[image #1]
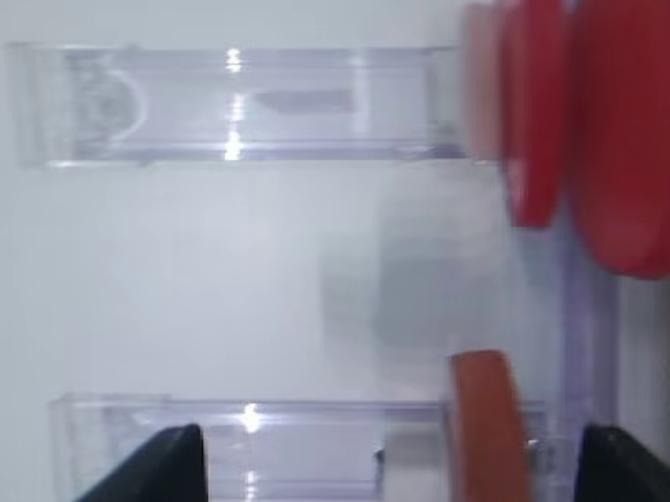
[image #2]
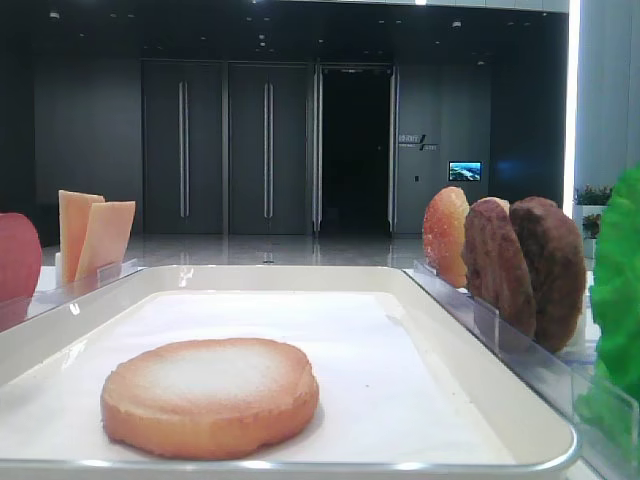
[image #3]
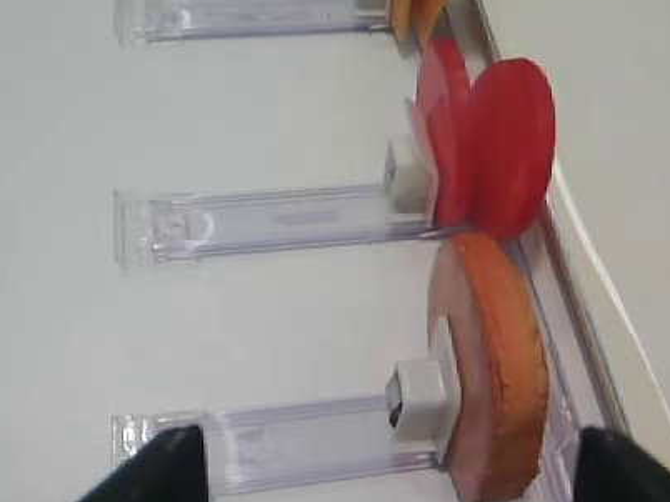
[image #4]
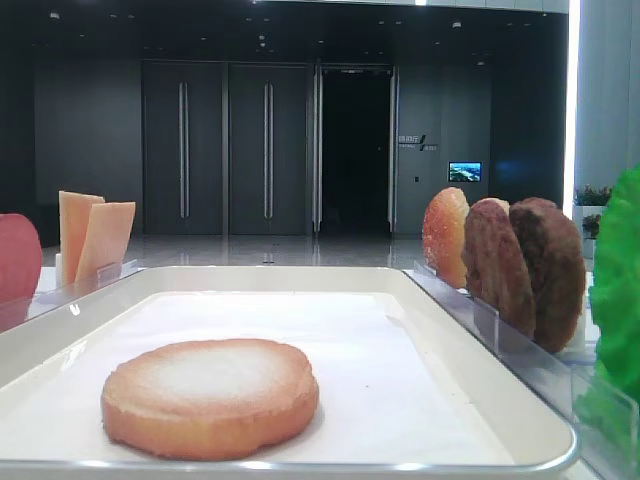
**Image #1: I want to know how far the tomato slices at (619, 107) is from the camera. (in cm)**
Around 18.9 centimetres.

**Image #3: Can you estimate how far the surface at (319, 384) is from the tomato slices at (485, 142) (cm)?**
Around 12.6 centimetres.

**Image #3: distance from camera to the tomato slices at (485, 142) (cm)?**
Around 34.9 centimetres.

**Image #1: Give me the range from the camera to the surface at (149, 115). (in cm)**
Around 26.5 centimetres.

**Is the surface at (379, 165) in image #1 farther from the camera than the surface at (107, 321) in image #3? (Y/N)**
N.

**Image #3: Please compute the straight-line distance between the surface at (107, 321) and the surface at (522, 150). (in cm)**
Around 19.2 centimetres.

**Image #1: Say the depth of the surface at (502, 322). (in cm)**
Around 26.3 centimetres.

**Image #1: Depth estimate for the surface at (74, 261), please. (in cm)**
Around 27.3 centimetres.

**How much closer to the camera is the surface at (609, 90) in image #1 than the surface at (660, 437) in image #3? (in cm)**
14.6 centimetres.

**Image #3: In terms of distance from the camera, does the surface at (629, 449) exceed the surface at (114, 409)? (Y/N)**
N.

